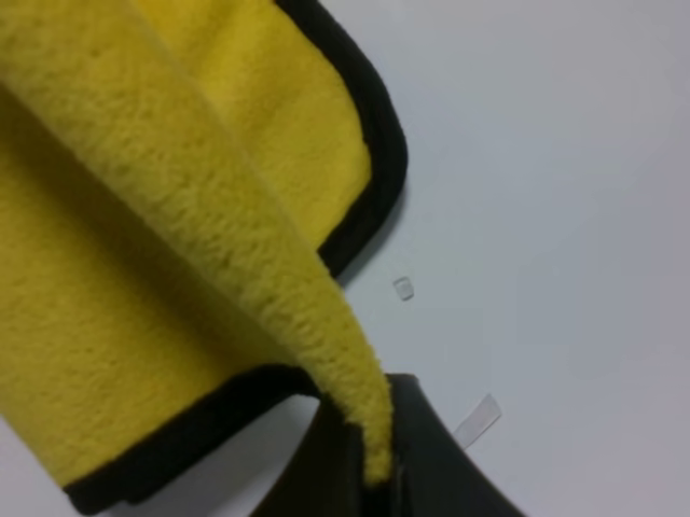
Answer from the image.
Report the point-to-point distance between the surface at (650, 492) and the surface at (576, 142). Round it.
=> 11 centimetres
Range to the surface at (576, 142)? Round it.
=> 22 centimetres
Quick one: depth of the surface at (497, 472)? Round it.
=> 20 centimetres
I want the one farther from the camera, the surface at (244, 427) or the surface at (533, 45).
=> The surface at (533, 45)
